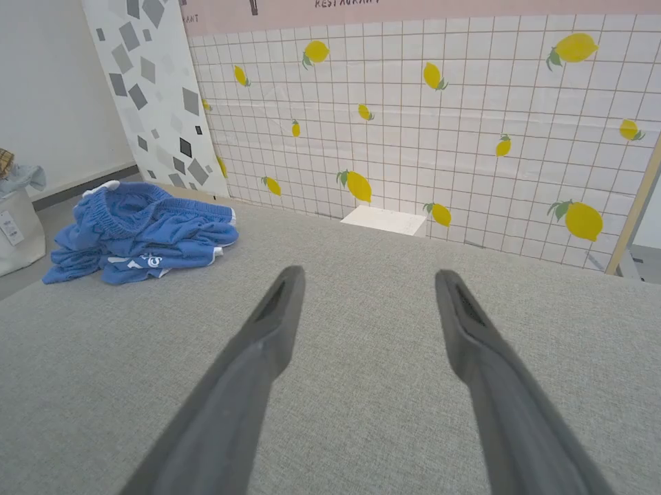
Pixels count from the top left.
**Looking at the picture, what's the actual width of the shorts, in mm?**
114

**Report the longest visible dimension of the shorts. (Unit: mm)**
202

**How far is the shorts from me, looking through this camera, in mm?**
355

